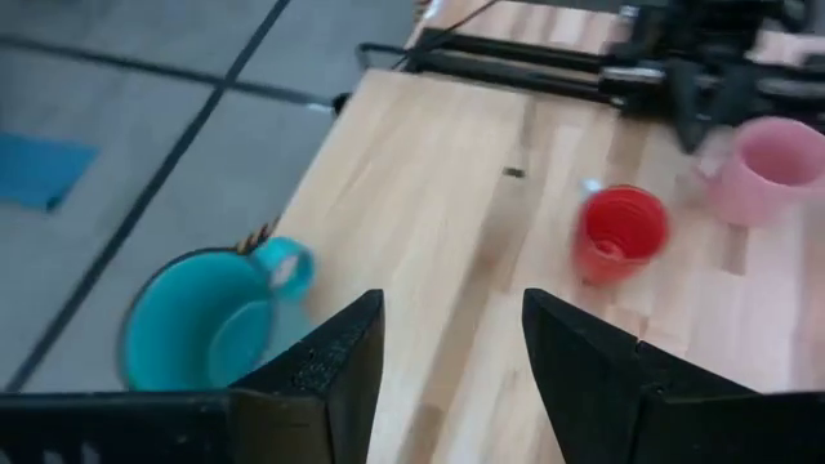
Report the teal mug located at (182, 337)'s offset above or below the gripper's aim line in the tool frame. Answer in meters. Down: 0.128m
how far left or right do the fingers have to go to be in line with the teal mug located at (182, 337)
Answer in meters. Left: 0.192m
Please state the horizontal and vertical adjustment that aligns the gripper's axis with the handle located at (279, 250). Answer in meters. Left: 0.126m, down: 0.076m
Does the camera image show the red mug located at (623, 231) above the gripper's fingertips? Yes
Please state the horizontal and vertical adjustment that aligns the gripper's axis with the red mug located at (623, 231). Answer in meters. Right: 0.209m, down: 0.091m
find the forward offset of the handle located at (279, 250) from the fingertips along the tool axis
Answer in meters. 0.229m
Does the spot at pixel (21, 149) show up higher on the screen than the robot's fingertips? Yes
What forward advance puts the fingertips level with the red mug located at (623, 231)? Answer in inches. 12.7in
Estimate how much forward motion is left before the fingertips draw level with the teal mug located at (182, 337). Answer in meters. 0.178m
